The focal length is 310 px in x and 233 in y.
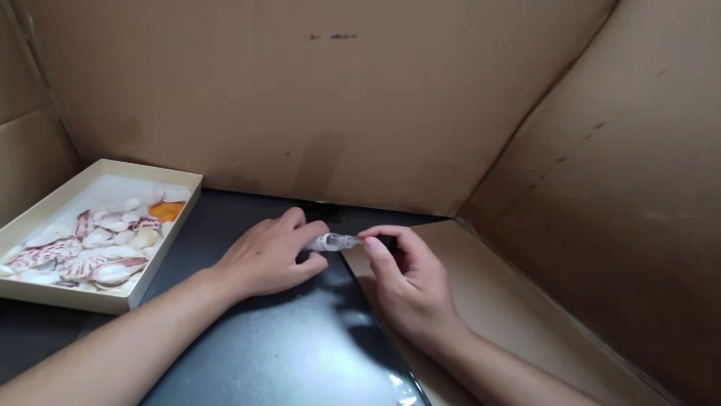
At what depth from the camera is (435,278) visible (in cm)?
29.6

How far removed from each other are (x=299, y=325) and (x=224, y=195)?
0.866 feet

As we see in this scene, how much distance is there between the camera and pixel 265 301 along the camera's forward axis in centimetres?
31.7

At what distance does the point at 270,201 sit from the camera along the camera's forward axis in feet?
1.569

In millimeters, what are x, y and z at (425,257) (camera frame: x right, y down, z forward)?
(49, 59, 303)

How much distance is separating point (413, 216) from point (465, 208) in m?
0.070

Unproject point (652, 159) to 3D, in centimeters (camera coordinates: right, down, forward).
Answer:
(21.8, -5.1, 31.9)

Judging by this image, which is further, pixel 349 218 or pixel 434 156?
pixel 349 218

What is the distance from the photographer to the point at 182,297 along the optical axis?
0.253 metres

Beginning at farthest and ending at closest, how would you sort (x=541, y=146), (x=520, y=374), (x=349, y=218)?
(x=349, y=218) → (x=541, y=146) → (x=520, y=374)

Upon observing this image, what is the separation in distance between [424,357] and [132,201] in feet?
1.298

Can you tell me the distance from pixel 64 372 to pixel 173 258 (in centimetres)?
19.1

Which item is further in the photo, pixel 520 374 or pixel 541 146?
pixel 541 146

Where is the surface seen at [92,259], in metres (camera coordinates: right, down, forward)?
(-0.281, 0.086, 0.279)

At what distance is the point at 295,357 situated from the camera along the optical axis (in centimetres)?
29.7

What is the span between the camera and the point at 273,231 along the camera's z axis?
327 millimetres

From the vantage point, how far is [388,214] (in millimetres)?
512

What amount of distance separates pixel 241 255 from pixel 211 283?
0.143 ft

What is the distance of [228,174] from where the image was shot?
0.417 metres

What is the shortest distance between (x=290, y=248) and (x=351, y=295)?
0.101 meters

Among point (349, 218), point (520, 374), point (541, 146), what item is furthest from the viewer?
point (349, 218)

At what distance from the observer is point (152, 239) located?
0.331 meters

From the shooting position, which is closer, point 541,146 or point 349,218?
point 541,146
